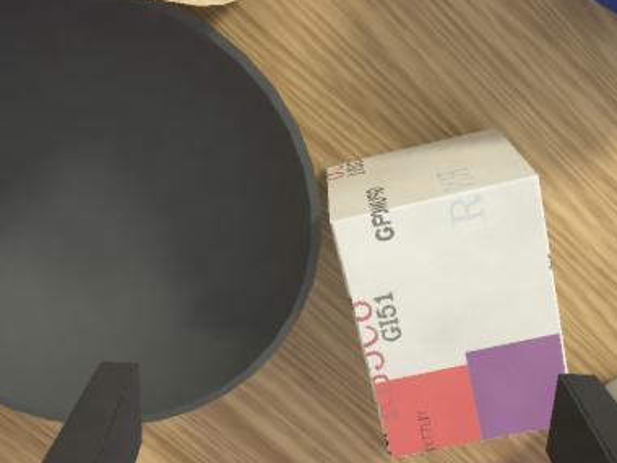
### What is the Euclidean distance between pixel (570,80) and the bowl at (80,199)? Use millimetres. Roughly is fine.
175 mm

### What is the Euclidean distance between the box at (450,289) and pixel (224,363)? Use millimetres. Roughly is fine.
83 mm

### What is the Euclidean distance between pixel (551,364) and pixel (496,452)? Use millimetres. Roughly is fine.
93 mm

